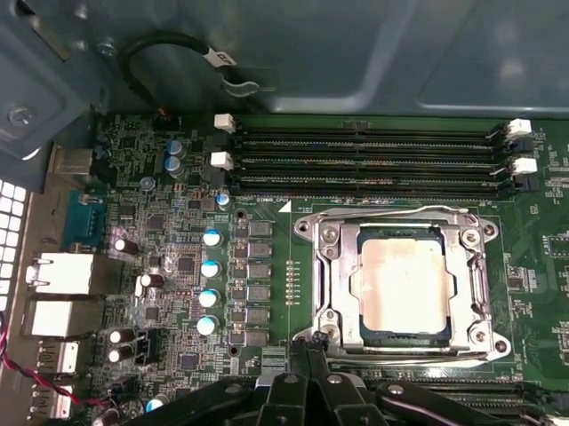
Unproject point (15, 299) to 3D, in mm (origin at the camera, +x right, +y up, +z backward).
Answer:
(-108, -33, -140)

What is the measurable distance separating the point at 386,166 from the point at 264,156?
6.4 cm

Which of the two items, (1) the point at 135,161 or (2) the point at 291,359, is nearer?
(2) the point at 291,359

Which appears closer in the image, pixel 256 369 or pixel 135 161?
pixel 256 369

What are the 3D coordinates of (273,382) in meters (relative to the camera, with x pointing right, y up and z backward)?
(-0.003, -0.049, -0.104)

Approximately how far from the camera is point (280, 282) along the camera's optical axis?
0.175 metres

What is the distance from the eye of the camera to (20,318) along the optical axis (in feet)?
0.465

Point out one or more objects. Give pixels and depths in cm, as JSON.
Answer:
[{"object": "motherboard socket", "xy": [331, 265], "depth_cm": 17.1}, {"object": "cpu", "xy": [401, 285], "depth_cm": 16.6}]

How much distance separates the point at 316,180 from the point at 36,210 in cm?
13.0

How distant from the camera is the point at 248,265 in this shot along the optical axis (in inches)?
6.73

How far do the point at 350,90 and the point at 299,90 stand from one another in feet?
0.086

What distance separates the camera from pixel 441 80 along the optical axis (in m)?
0.165

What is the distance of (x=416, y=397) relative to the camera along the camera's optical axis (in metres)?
0.098

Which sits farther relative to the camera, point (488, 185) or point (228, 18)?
point (488, 185)

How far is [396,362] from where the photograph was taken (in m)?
0.164

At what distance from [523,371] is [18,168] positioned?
24.1cm

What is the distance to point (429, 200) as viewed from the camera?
0.596 feet

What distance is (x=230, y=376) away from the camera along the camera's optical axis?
166 mm
